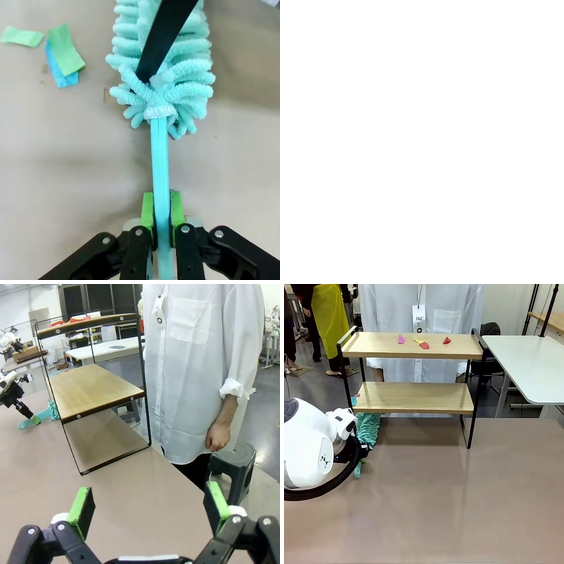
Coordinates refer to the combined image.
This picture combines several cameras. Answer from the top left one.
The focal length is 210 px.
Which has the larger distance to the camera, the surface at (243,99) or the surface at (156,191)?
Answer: My answer is the surface at (243,99).
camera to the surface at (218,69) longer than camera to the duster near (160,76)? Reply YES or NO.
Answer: YES
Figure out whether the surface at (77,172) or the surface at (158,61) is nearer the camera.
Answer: The surface at (158,61) sits closer.
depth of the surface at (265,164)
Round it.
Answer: I'd say 18 cm.
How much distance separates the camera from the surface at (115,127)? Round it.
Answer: It's about 16 cm away.
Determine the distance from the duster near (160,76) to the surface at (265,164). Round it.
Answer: Roughly 14 cm in a straight line.
